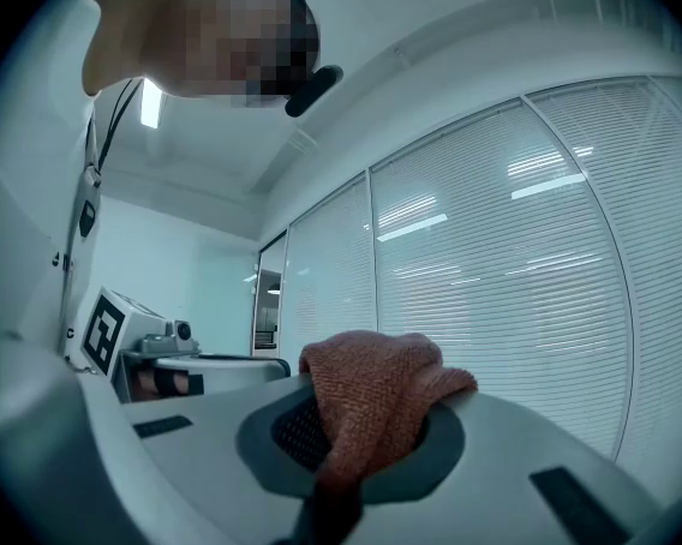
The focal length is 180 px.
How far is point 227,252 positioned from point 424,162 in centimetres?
211.8

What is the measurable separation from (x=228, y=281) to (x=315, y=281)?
1.310 meters

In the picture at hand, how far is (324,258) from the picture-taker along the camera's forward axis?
46.79 inches

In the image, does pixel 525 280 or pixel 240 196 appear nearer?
pixel 525 280

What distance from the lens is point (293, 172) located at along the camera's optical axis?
1894 millimetres

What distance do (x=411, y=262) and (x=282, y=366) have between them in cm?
72.6

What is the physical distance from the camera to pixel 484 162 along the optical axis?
0.564 m

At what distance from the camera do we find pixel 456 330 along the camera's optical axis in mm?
564

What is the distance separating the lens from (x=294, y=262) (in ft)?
4.785

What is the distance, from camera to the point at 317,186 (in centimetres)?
140.8

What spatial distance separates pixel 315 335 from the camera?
3.635 feet

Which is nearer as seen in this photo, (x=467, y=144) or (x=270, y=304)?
(x=467, y=144)

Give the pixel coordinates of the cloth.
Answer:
(368, 395)

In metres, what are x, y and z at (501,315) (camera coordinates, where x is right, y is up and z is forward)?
(0.528, -0.138, 0.460)

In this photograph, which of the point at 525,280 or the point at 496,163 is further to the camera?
the point at 496,163

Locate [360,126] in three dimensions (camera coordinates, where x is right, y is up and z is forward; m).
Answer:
(0.132, 1.126, 1.184)

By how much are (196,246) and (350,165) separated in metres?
1.806

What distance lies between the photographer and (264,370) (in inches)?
4.99
